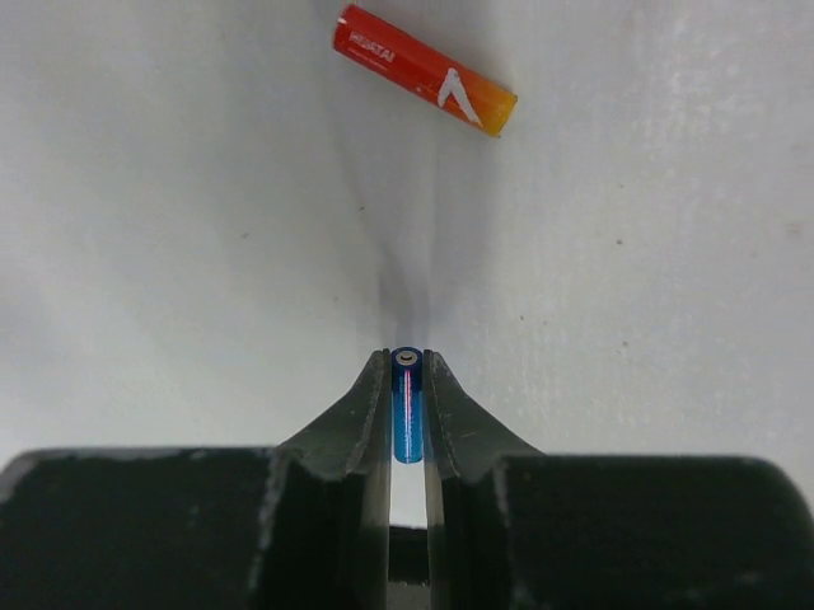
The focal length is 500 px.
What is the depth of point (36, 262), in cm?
17.5
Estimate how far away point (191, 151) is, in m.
0.140
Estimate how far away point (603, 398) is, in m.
0.157
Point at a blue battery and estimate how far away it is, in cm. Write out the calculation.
Position in the image: (406, 426)
Endpoints: (407, 347), (407, 463)
Span in the image = 463 - 347 = 116 px
Actual span ~ 3.4 cm
Distance from the camera = focal length * actual span / span in the image = 500 * 3.4 / 116 = 14.7 cm
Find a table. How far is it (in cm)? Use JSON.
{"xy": [662, 254], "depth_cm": 12.8}
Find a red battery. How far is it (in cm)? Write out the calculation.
Position in the image: (426, 70)
Endpoints: (337, 23), (508, 117)
Span in the image = sqrt((508 - 337)**2 + (117 - 23)**2) = 195 px
Actual span ~ 4.2 cm
Distance from the camera = focal length * actual span / span in the image = 500 * 4.2 / 195 = 10.8 cm
